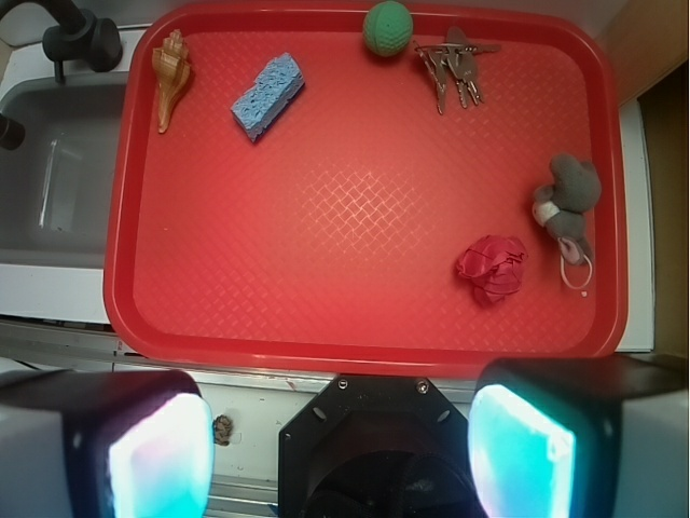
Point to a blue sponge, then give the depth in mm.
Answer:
(267, 95), 279 mm

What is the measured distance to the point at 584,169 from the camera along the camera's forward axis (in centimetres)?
24.0

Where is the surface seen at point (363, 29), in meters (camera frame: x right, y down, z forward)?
(0.029, -0.189, 0.279)

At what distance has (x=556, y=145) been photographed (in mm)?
288

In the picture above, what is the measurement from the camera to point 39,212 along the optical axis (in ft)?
1.021

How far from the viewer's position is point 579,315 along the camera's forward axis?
0.907ft

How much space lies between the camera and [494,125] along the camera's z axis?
0.291m

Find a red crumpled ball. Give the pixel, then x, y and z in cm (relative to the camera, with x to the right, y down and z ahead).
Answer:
(492,268), at (11.9, 0.3, 25.5)

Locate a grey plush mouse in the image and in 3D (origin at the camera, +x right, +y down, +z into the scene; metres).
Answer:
(568, 200), at (0.171, -0.045, 0.244)

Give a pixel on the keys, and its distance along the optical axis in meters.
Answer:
[455,66], 0.289 meters

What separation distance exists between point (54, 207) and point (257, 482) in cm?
30.1

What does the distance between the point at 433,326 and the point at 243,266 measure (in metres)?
0.159

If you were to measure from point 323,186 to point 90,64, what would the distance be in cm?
25.4

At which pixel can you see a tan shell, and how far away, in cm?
(170, 75), 28.8 cm

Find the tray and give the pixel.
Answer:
(323,215)

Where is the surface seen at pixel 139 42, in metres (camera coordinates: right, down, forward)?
(-0.167, -0.196, 0.298)

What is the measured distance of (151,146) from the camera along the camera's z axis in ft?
0.980

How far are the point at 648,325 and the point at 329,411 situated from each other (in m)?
0.281

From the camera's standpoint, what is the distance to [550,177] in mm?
286

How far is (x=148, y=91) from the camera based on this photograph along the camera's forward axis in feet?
0.978
